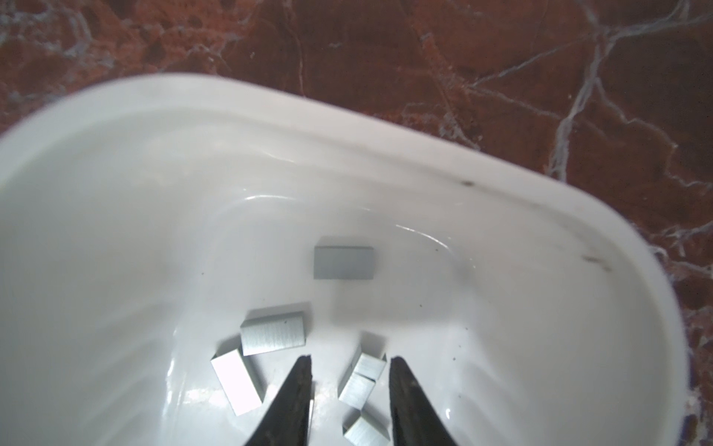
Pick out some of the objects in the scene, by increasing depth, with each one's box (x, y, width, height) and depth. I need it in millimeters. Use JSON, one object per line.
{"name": "silver metal block", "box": [241, 312, 65, 44], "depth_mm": 109}
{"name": "silver metal block", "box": [313, 245, 62, 35], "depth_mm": 111}
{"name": "silver metal block", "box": [211, 350, 53, 66], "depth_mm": 112}
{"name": "silver metal block", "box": [351, 345, 36, 36], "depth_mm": 116}
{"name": "silver metal block", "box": [338, 369, 37, 41], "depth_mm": 116}

